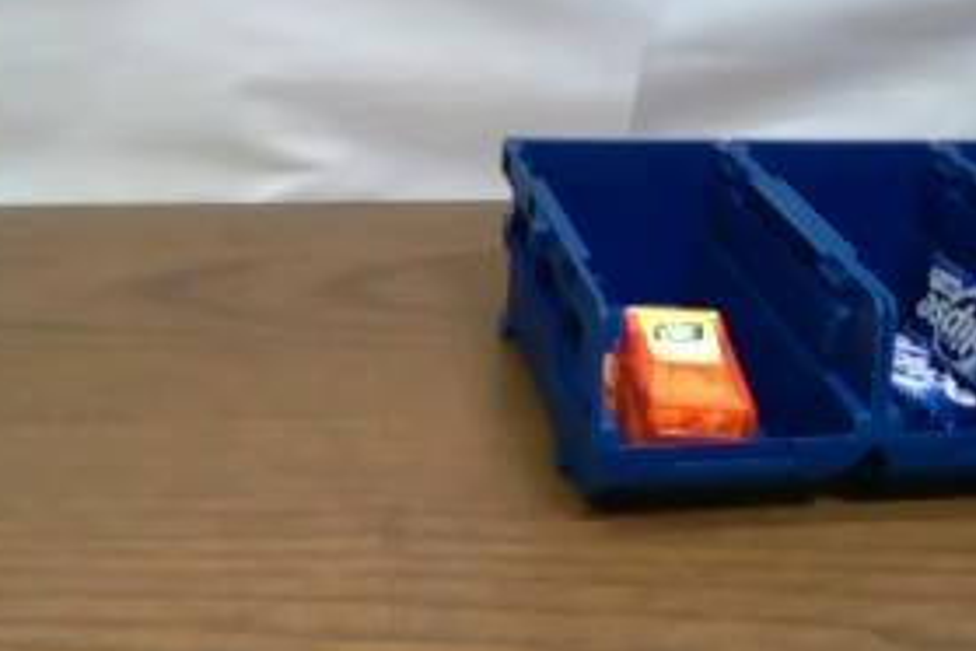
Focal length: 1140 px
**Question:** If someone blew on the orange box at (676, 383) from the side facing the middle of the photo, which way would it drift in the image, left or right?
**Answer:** right

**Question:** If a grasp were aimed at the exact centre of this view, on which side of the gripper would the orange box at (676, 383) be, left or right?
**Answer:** right

